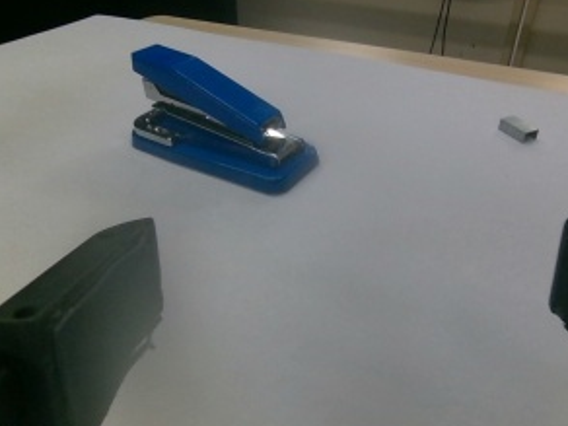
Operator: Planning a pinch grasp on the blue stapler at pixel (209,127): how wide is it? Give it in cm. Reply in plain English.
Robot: Side to side, the width of the blue stapler at pixel (209,127) is about 5.8 cm.
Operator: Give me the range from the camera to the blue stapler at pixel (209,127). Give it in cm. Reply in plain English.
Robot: From the viewpoint of this photo, the blue stapler at pixel (209,127) is 27.0 cm away.
